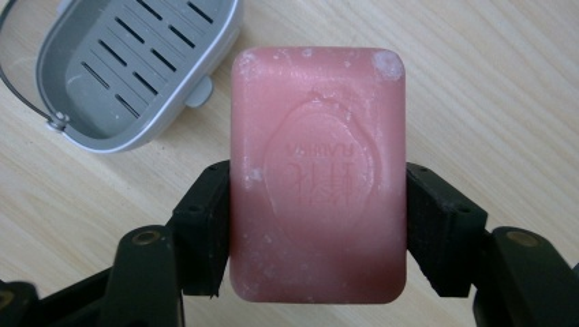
> What length does the pink waxy soap have, in cm? Digits only.
7.2
> At what distance from the camera does the pink waxy soap appear, in cm? Digits only.
8.3
> Measure the width of the pink waxy soap from the image. Give it in cm. Digits only.
5.0
> Could you estimate how far the grey plastic dish is from the camera, in cm? Digits only.
16.7
